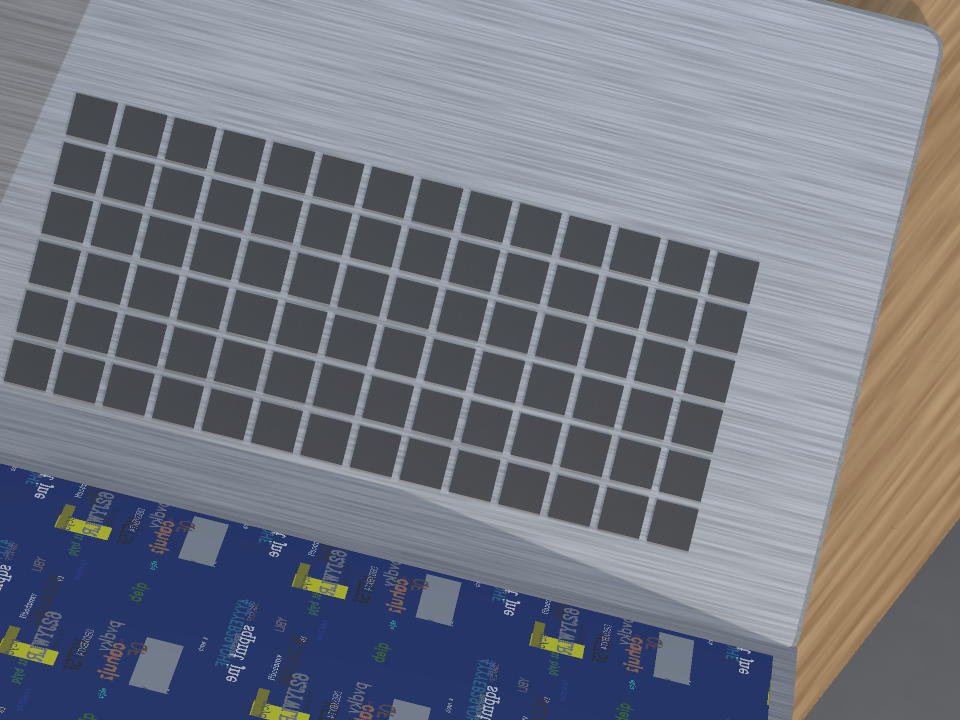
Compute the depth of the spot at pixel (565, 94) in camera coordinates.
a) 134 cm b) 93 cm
a
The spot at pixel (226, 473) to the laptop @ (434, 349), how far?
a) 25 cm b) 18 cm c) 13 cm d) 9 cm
d
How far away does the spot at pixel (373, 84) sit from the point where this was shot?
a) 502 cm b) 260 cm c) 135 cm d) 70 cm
c
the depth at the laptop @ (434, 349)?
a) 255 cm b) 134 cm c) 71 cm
b
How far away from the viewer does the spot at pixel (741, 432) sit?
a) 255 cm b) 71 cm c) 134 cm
c
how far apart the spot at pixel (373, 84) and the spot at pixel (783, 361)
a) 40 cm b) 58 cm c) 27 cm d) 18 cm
d
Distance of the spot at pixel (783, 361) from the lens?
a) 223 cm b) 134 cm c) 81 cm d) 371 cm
b
